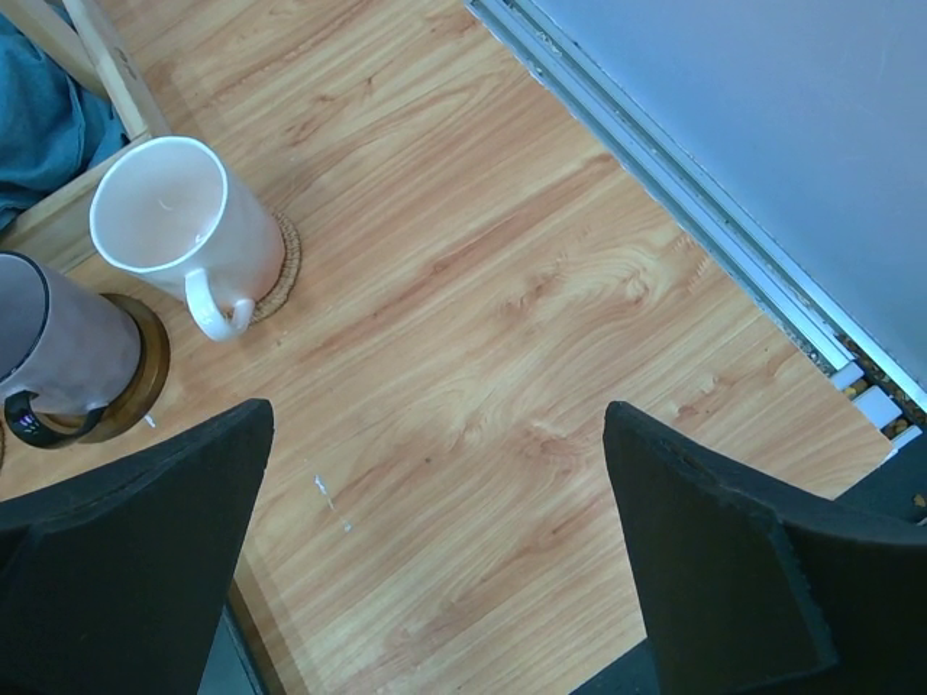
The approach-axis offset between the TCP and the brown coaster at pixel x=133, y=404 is 13.6 cm.
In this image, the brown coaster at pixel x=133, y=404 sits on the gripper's left.
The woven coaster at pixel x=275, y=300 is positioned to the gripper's left.
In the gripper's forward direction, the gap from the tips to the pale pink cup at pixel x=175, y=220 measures 22.8 cm.
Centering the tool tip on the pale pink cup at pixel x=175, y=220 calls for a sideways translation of 18.6 cm to the left.
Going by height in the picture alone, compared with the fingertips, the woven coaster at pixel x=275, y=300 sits higher.
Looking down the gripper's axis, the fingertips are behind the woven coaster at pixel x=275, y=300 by 20.0 cm.
